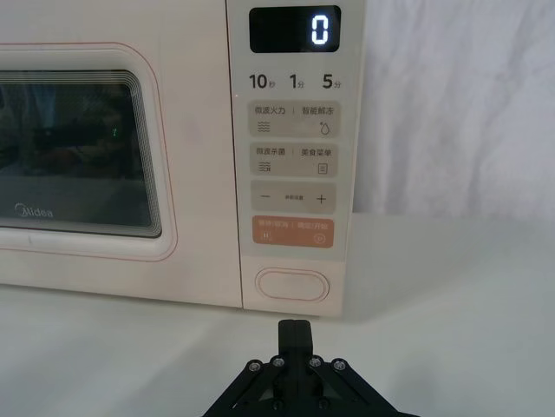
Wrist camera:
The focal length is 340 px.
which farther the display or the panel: the panel
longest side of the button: 2 in
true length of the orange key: 2 in
